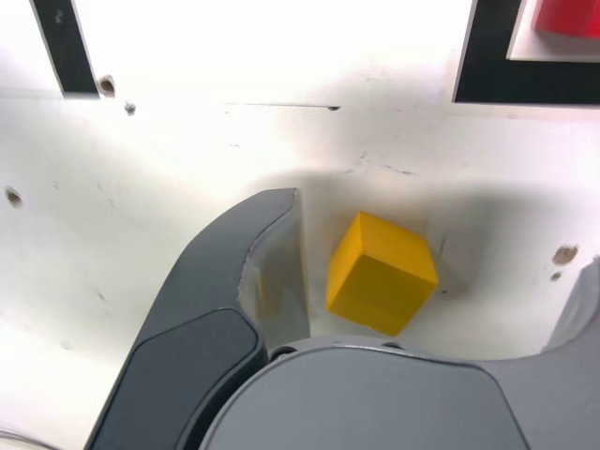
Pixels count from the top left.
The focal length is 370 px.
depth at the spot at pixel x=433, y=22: 0.15 m
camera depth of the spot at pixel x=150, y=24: 0.16 m
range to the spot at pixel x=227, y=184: 0.20 m
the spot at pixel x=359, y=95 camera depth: 0.17 m
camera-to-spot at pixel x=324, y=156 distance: 0.18 m
